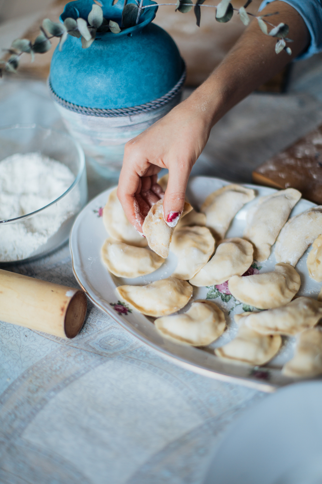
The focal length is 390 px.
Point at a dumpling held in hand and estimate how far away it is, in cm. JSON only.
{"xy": [160, 229], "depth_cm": 41.5}
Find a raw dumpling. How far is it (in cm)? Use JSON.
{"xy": [157, 297], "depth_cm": 41.2}
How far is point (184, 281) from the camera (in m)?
0.44
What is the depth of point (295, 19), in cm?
52.7
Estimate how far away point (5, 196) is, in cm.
50.8
